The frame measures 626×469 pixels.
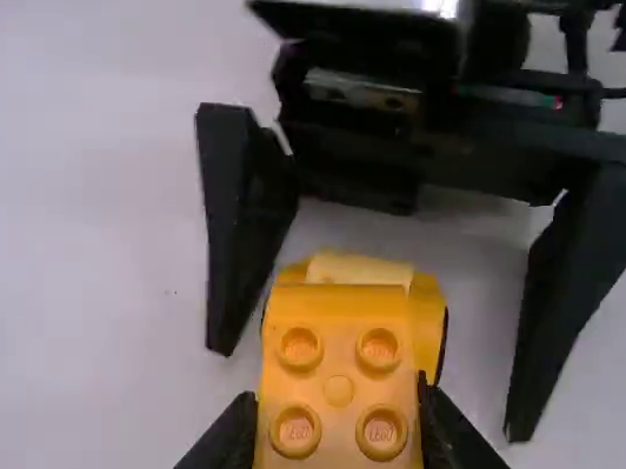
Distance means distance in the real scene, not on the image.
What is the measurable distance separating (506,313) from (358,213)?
0.239 ft

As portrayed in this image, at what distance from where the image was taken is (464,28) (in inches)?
3.77

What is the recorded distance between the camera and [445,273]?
18.0 centimetres

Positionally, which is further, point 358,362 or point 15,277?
point 15,277

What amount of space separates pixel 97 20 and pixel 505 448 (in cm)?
33.2

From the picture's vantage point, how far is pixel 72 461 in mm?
156

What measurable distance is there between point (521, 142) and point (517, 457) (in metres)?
0.099

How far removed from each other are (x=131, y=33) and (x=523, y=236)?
0.260 m

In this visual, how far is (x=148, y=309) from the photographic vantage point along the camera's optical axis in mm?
185

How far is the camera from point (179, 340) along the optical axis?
0.177m

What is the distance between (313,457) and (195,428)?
8.8 centimetres

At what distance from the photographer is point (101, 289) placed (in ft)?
0.631

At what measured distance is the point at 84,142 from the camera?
24.3cm

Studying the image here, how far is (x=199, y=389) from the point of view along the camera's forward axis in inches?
6.50

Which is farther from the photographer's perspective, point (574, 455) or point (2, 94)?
point (2, 94)

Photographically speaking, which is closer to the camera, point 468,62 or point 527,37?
point 468,62

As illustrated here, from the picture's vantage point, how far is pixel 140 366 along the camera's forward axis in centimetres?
17.2

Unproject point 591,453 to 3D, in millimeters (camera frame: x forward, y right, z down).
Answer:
(140, 89, 70)

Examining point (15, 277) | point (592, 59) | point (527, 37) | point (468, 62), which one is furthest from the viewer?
point (592, 59)

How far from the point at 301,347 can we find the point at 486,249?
11.5cm

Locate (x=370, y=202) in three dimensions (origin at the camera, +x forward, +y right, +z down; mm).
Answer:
(190, 24, -13)

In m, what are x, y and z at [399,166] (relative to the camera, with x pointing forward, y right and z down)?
(0.169, 0.032, -0.025)

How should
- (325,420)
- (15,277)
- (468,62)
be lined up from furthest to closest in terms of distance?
1. (15,277)
2. (468,62)
3. (325,420)
